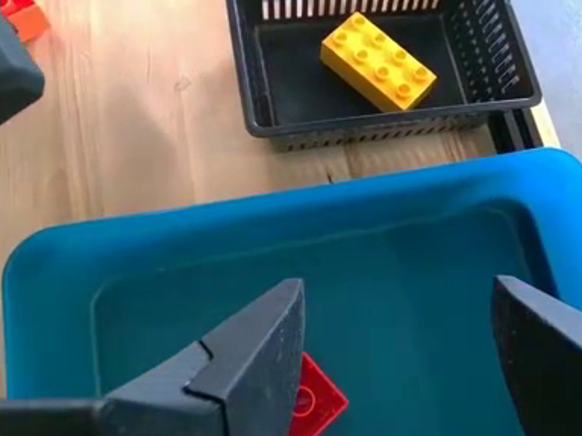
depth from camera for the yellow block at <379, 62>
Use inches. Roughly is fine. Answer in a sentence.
The camera is separated from the yellow block at <379, 62> by 12 inches.

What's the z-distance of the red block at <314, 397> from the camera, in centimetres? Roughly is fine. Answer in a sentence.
The z-distance from the camera to the red block at <314, 397> is 23 centimetres.

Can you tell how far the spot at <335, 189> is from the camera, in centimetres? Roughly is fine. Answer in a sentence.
From the lens, the spot at <335, 189> is about 23 centimetres away.

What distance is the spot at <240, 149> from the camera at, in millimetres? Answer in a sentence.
In this image, the depth of the spot at <240, 149> is roughly 293 millimetres.

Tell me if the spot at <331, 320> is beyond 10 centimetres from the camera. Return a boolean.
true

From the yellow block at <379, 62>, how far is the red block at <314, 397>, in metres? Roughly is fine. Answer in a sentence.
The estimated distance from the red block at <314, 397> to the yellow block at <379, 62> is 0.19 metres.

